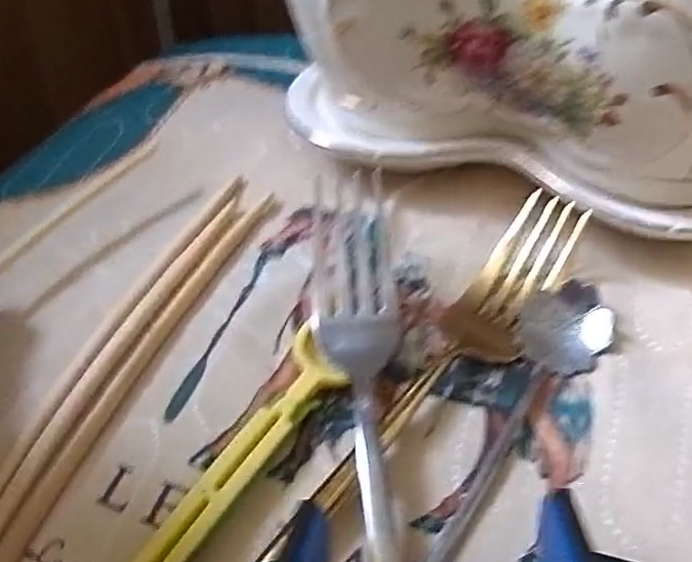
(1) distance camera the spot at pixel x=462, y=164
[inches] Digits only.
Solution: 9.2
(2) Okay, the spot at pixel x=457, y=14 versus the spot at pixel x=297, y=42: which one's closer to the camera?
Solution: spot at pixel x=457, y=14
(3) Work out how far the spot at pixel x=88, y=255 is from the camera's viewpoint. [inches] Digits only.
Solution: 8.7
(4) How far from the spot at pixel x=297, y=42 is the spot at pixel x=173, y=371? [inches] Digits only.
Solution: 8.5
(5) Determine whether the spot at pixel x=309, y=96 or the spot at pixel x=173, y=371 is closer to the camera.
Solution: spot at pixel x=173, y=371
